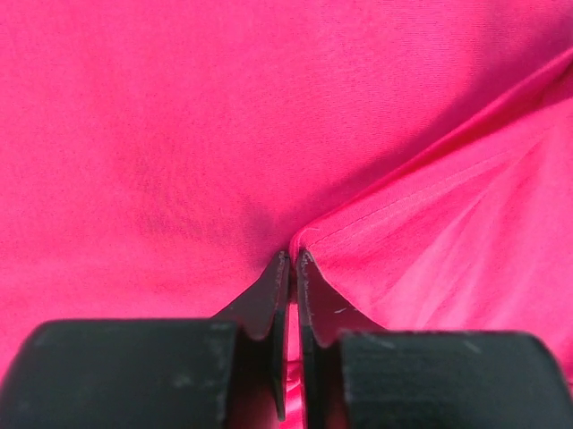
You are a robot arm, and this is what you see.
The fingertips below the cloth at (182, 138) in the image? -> Yes.
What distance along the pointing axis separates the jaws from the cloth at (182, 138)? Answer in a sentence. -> For the fingertips to be even with the cloth, the arm must advance 0.8 inches.
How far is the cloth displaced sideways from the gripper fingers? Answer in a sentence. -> The lateral move that lines the hand up with the cloth is 1.6 inches left.
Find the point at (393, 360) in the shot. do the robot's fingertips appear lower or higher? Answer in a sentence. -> In the shot, the robot's fingertips appear higher than the point at (393, 360).
